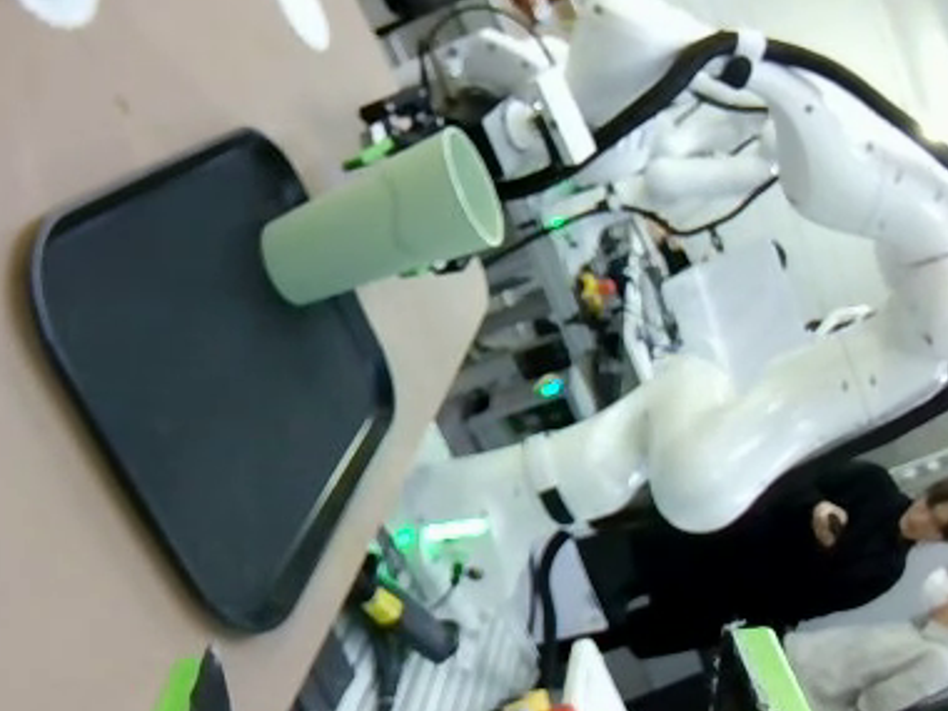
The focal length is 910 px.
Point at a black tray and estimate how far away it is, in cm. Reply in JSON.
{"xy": [235, 402], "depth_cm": 56.6}
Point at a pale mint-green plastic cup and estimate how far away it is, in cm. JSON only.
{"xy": [422, 208], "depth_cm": 59.5}
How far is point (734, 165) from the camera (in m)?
2.186
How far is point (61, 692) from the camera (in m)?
0.365
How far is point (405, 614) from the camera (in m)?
0.895
